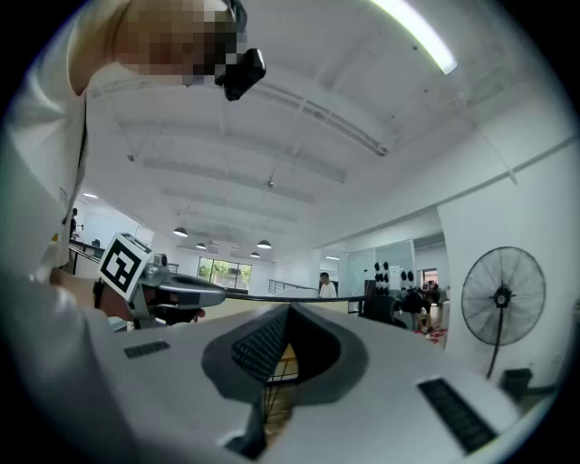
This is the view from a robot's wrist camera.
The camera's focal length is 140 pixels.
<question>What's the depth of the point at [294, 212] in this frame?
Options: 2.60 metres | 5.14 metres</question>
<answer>5.14 metres</answer>
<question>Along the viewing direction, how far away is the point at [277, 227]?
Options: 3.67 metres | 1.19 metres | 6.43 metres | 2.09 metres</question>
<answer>6.43 metres</answer>
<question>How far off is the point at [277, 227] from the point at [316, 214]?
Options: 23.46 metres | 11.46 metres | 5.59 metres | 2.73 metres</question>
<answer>2.73 metres</answer>
